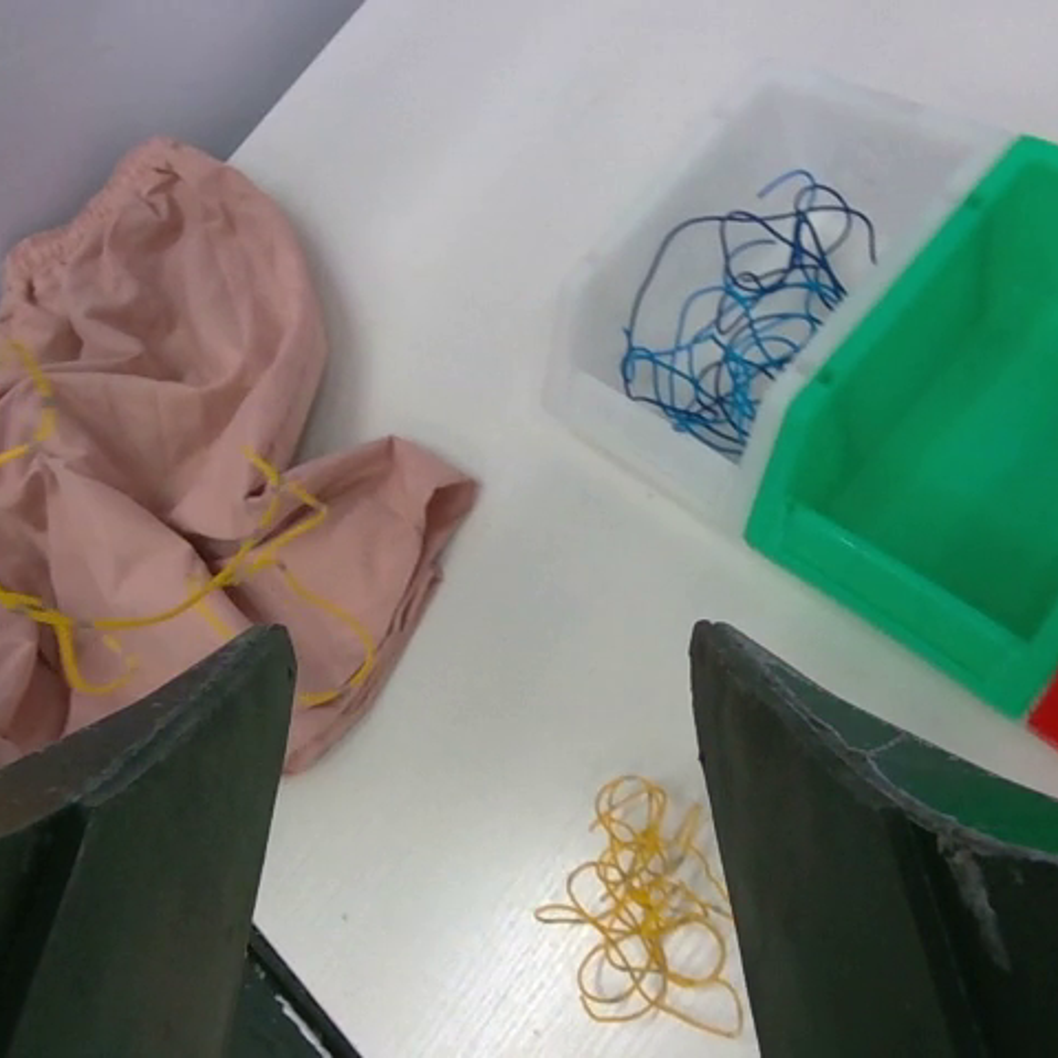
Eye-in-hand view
which way would the pink cloth at pixel (159,307) have to go, left or right, to be in the middle of the frame horizontally?
=> right
Say whether the white bin at pixel (887,148) appears up or down from the pink cloth at pixel (159,307) in the image.
=> up
In the wrist camera image, does the pink cloth at pixel (159,307) need to be moved right or left to be at the white bin at pixel (887,148)?
=> right
